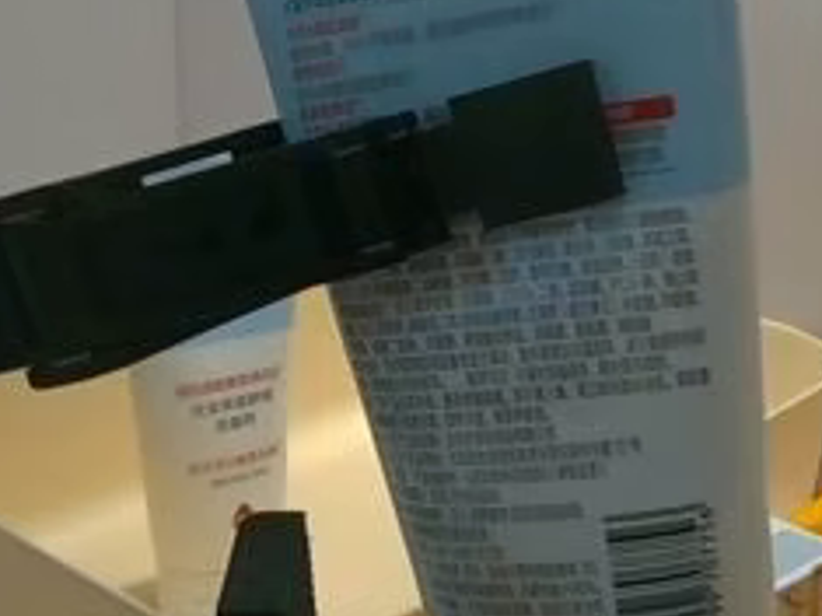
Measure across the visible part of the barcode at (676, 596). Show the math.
Physical size: about 1.4 cm
Endpoints: (613, 604), (714, 592)
Size in the image = sqrt((714 - 613)^2 + (604 - 592)^2) = 102 px
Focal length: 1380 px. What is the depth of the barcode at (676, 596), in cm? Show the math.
Depth = focal length * physical size / size in the image = 1380 * 1.4 / 102 = 18.9 cm
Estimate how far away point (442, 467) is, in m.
0.19
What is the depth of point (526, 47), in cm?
17.4
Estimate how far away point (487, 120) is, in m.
0.17
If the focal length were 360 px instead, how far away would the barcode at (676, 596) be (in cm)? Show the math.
Depth = focal length * physical size / size in the image = 360 * 1.4 / 102 = 4.9 cm
